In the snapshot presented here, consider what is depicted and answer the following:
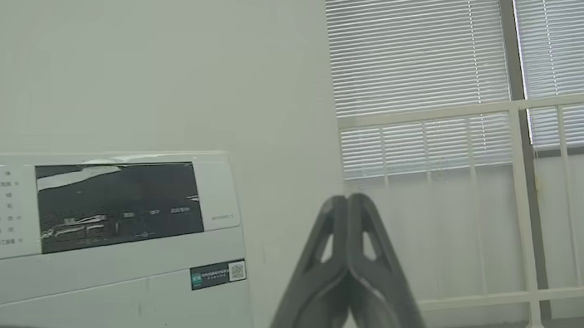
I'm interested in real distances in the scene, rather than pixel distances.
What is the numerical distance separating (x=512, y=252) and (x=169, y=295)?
66.40 inches

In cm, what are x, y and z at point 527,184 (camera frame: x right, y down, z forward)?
(107.1, 9.3, 171.1)

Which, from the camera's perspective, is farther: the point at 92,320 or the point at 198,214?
the point at 198,214

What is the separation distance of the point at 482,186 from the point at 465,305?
0.56 meters

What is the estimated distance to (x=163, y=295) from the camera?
455 millimetres

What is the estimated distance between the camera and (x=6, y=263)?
0.40 m

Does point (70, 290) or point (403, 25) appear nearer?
point (70, 290)

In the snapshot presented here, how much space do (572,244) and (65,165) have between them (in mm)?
1982

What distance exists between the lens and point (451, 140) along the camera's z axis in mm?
1807

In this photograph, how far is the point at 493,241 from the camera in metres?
1.72

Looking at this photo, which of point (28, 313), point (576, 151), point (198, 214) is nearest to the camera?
point (28, 313)

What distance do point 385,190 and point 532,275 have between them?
2.583ft

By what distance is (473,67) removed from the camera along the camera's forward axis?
182.6 centimetres

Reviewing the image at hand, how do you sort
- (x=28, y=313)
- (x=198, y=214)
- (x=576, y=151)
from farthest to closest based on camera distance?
(x=576, y=151)
(x=198, y=214)
(x=28, y=313)

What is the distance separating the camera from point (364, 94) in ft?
6.38

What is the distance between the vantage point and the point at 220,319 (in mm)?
480

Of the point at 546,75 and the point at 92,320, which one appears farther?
the point at 546,75

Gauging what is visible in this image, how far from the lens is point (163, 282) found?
0.46m

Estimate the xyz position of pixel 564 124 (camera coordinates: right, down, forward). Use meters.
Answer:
(1.246, -0.189, 1.696)

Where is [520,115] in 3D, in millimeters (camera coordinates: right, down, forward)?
(1038, -229, 1727)

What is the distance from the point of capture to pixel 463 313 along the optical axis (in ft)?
5.80

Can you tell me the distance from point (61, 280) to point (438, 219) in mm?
1662

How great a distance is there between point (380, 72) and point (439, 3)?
1.379ft
